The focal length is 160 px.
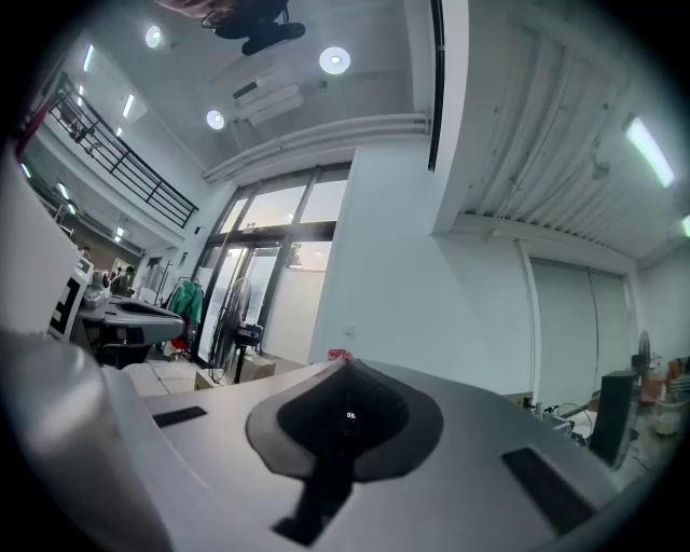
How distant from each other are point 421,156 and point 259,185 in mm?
3860

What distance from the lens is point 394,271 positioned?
1.725 meters

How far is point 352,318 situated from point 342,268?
57.8cm

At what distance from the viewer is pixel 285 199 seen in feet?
10.283

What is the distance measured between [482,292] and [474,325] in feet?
1.182

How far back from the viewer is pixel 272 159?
10.702 ft

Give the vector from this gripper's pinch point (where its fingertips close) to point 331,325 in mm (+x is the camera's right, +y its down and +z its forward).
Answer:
(-167, 435, 1549)

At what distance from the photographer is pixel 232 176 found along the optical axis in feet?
11.688

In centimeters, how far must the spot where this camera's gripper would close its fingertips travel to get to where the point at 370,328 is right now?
153.9

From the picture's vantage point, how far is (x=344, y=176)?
3019mm

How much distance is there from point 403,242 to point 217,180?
532.6 cm

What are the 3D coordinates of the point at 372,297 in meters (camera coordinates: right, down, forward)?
(0.251, 0.196, 1.674)

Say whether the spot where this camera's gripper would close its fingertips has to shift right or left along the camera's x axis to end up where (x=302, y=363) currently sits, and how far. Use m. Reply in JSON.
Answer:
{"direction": "left", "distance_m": 0.576}

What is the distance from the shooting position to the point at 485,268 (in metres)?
1.508

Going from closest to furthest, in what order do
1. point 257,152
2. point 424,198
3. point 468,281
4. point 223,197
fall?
1. point 468,281
2. point 424,198
3. point 257,152
4. point 223,197

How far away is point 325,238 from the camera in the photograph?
2.534 meters

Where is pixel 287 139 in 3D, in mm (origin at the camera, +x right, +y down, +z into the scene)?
(-1364, -3105, 2879)

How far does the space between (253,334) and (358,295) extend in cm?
105.3

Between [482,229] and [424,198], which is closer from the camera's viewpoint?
[482,229]

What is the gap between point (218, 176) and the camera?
3494 mm

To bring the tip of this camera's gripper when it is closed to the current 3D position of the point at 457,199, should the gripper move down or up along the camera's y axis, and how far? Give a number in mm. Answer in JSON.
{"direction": "up", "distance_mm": 780}

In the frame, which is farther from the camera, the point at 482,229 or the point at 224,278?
the point at 224,278

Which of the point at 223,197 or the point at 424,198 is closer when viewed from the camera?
the point at 424,198

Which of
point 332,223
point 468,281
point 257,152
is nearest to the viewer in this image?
point 468,281

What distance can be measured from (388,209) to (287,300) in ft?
6.219

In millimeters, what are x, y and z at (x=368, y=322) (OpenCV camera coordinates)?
(198, 446, 1586)

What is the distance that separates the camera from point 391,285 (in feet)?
5.491
